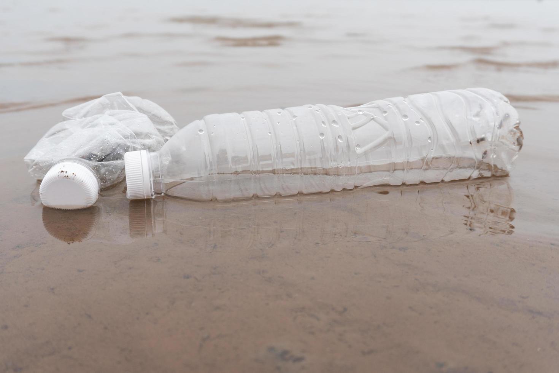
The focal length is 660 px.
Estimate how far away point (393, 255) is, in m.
0.298
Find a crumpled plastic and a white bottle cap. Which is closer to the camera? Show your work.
Crumpled plastic: pixel (103, 136), depth ~ 36.9 cm
White bottle cap: pixel (69, 186), depth ~ 32.9 cm
Comparison: 32.9 < 36.9
Closer: white bottle cap
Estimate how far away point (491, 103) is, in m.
0.401
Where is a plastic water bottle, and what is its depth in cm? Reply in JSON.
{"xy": [334, 147], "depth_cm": 38.4}
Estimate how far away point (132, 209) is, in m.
0.343
